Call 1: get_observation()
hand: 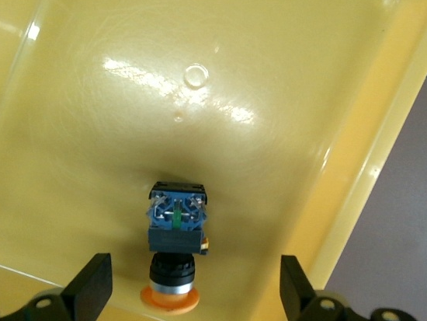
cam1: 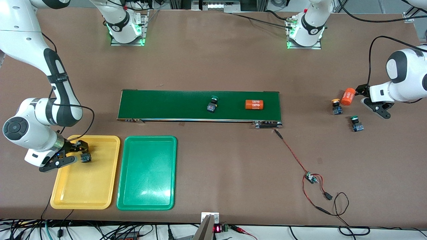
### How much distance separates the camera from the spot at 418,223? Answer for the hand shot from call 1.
0.230 m

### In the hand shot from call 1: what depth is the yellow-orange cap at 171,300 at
0.192 m

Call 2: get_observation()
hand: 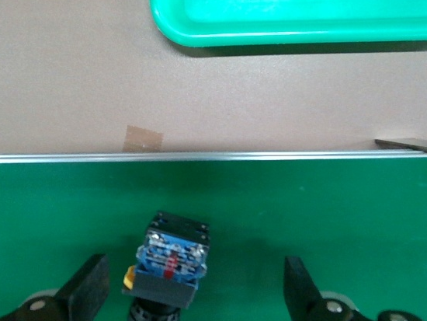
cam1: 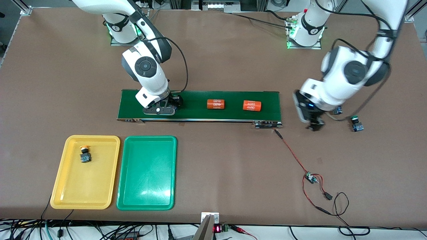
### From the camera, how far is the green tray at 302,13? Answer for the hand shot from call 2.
0.222 m

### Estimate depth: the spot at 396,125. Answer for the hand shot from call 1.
0.188 m

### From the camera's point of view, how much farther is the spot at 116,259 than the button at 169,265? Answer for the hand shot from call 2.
0.039 m

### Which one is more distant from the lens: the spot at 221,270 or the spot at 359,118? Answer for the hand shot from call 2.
The spot at 359,118

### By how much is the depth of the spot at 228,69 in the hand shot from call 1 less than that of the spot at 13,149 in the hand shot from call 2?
0.042 m

